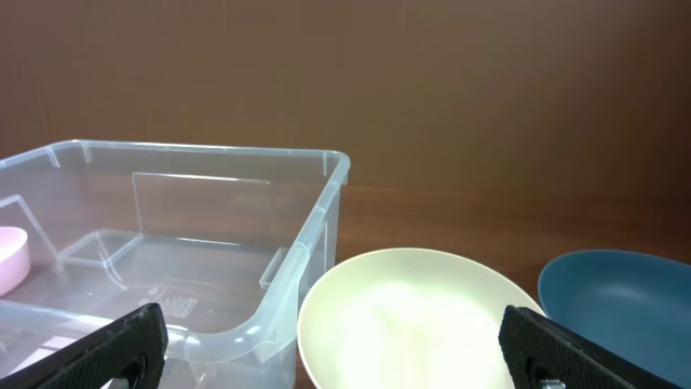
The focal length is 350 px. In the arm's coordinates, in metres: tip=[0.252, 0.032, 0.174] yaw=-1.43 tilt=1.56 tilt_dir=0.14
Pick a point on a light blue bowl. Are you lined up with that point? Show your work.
Light blue bowl: at (615, 293)
Spot straight below the gripper: below the picture
Gap right in the picture ≈ 0.277 m
Gap up in the picture ≈ 0.207 m
Picture right, in the arm's axes = (cos(yaw), sin(yaw)) = (cos(-1.43), sin(-1.43)) = (0.140, -0.990)
Picture up, in the arm's axes = (-sin(yaw), cos(yaw)) = (0.990, 0.140)
Move = gap right * picture right + gap up * picture up = 0.277 * (0.140, -0.990) + 0.207 * (0.990, 0.140) = (0.244, -0.245) m
Goal = tip + move = (0.252, 0.032) + (0.244, -0.245) = (0.496, -0.213) m
Distance to move = sqrt(0.244^2 + (-0.245)^2) = 0.346 m
Lined up (within 0.02 m)? 0.346 >= 0.02, so no
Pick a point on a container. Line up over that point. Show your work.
Container: at (188, 227)
Spot straight below the gripper: below the picture
Gap right in the picture ≈ -0.208 m
Gap up in the picture ≈ 0.327 m
Picture right, in the arm's axes = (cos(yaw), sin(yaw)) = (cos(-1.43), sin(-1.43)) = (0.140, -0.990)
Picture up, in the arm's axes = (-sin(yaw), cos(yaw)) = (0.990, 0.140)
Move = gap right * picture right + gap up * picture up = -0.208 * (0.140, -0.990) + 0.327 * (0.990, 0.140) = (0.295, 0.252) m
Goal = tip + move = (0.252, 0.032) + (0.295, 0.252) = (0.547, 0.284) m
Distance to move = sqrt(0.295^2 + 0.252^2) = 0.388 m
Already lined up (within 0.02 m)? 0.388 >= 0.02, so no
